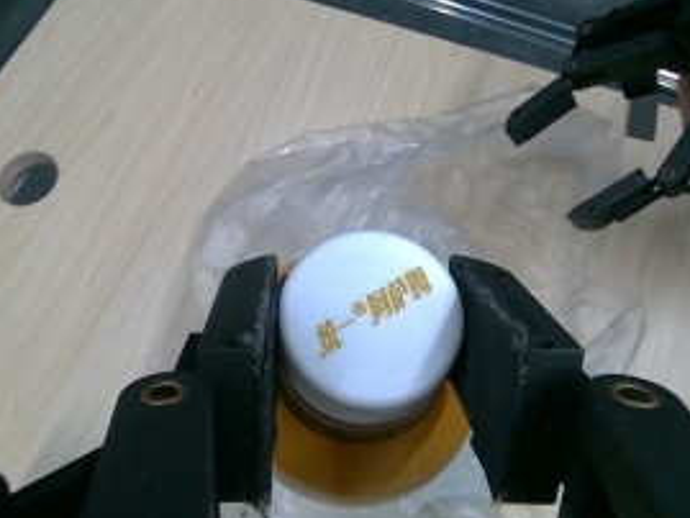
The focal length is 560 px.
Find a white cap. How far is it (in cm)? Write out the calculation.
Pixel: (370, 314)
Edges: (371, 232), (371, 424)
Size in the image = 424 - 232 = 192 px
True size: about 3.2 cm
Distance from the camera = focal length * true size / size in the image = 560 * 3.2 / 192 = 9.3 cm
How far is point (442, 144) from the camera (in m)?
0.424
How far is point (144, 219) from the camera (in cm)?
42.0
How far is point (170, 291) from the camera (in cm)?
39.7
